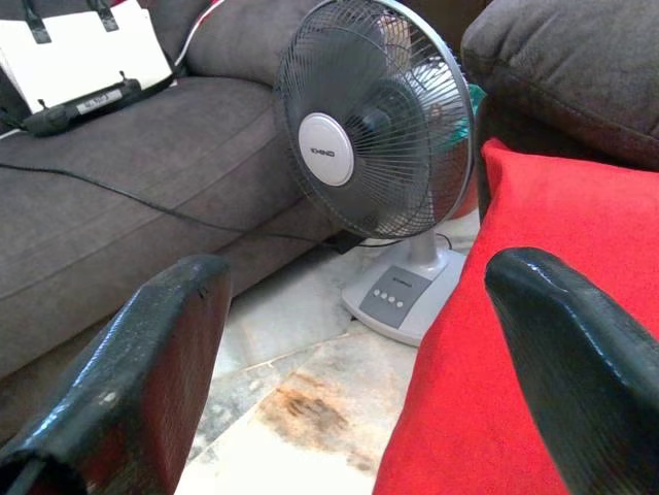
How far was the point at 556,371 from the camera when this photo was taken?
2.91 inches

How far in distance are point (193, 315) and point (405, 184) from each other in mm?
493

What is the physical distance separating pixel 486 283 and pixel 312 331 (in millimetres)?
752

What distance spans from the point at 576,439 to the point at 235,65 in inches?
34.13

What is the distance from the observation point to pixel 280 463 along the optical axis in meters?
0.643

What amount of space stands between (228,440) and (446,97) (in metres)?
0.613

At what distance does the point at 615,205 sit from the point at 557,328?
0.253 m

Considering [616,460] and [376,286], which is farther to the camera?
[376,286]

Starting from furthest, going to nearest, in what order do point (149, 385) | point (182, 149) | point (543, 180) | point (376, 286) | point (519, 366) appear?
1. point (376, 286)
2. point (182, 149)
3. point (543, 180)
4. point (519, 366)
5. point (149, 385)

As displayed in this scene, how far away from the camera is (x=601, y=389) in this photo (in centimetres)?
6.2

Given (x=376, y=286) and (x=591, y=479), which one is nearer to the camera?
(x=591, y=479)

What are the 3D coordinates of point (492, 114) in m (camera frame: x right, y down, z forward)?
(0.159, -0.129, 0.404)

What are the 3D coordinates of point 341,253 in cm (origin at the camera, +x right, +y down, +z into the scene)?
(2.8, 1.4, 98.9)

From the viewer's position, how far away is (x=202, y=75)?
0.970 metres

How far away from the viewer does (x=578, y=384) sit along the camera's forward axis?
6.8cm

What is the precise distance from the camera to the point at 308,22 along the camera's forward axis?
55.5 cm

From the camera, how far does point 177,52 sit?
1004 mm

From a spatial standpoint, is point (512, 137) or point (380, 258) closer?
point (512, 137)

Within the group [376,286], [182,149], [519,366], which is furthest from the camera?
[376,286]

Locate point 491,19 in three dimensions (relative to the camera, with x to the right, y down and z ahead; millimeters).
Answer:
(141, -197, 359)

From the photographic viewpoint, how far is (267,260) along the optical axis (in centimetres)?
84.4

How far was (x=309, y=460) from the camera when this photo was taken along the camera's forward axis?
0.639 metres

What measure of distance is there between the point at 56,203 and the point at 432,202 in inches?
21.17
